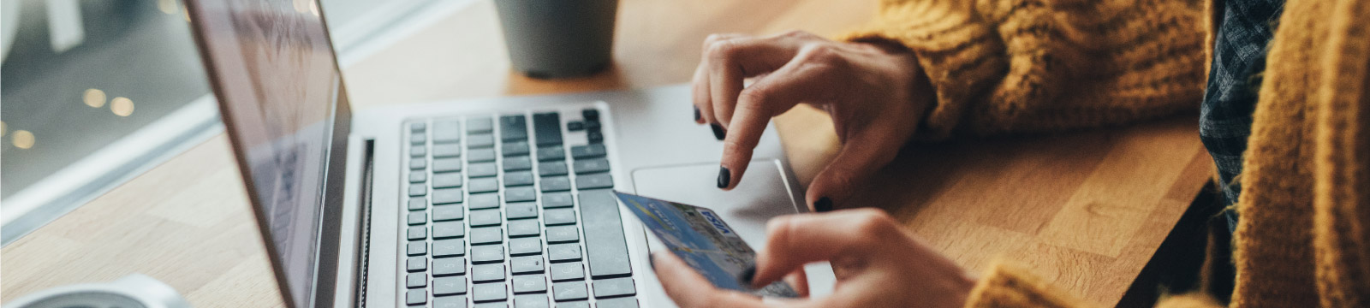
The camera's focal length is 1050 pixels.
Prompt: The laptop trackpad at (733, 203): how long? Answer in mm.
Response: 108 millimetres

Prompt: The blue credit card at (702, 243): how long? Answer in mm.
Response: 84 millimetres

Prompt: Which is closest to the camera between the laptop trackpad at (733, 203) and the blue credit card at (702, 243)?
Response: the blue credit card

